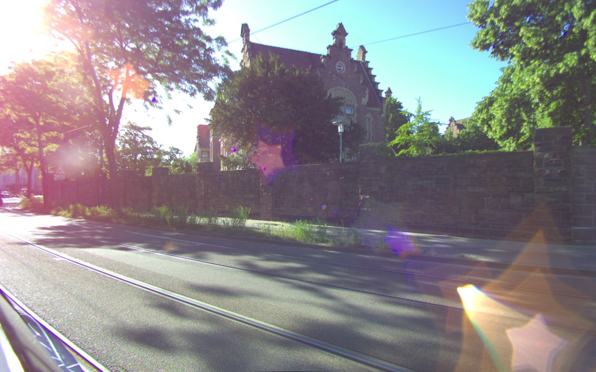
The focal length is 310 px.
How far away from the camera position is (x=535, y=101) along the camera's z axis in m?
13.6

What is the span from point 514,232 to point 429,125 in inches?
1521

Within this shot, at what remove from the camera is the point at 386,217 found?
10158mm

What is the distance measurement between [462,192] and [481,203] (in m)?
0.56

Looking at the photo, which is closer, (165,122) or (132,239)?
(132,239)

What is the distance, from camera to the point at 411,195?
962 centimetres

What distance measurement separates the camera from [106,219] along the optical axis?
15.3 metres

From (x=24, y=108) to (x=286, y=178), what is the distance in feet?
69.6

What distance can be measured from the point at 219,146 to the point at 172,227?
190 feet

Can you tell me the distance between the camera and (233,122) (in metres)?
18.6

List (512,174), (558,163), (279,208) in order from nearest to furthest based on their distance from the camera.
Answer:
1. (558,163)
2. (512,174)
3. (279,208)

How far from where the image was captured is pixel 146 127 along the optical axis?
44.6m

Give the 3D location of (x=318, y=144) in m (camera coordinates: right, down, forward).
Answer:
(1.46, -2.36, 18.42)

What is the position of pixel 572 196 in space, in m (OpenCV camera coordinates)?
(6.55, 0.26, 7.25)

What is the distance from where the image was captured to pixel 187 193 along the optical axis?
17.2 meters

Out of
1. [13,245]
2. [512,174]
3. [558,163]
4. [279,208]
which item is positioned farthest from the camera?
[279,208]

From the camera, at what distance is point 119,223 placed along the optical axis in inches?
561

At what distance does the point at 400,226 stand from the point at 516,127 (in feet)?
33.9

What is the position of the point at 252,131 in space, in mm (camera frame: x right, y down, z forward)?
(-2451, -3149, 18668)

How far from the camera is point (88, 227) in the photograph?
13.9 m

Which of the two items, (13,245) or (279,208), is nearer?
(13,245)

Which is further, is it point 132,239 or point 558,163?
point 132,239

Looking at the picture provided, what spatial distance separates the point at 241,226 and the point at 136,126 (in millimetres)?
42964
